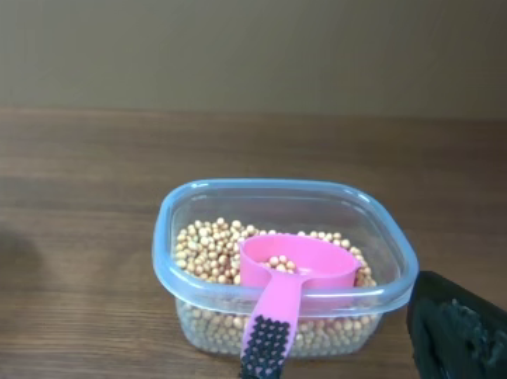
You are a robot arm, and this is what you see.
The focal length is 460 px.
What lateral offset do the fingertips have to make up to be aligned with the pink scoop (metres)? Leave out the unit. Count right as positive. 0.092
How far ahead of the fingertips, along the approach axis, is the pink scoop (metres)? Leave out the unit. 0.175
